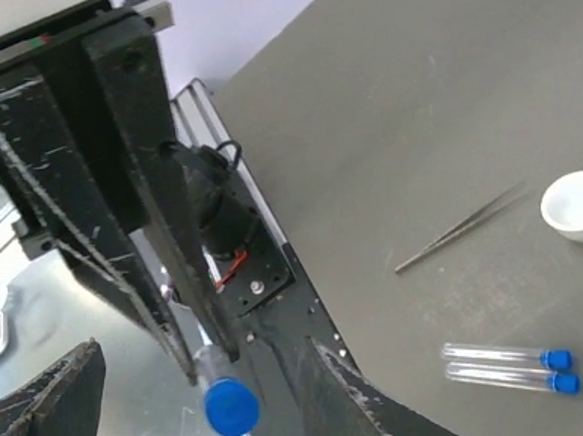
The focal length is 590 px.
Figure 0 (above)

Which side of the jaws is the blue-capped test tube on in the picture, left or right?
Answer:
Right
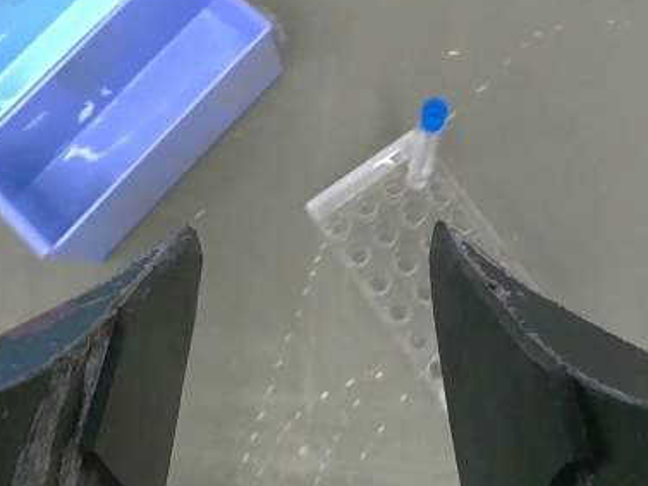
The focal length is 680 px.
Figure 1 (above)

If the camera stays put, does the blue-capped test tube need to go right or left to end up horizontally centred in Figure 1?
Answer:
Left
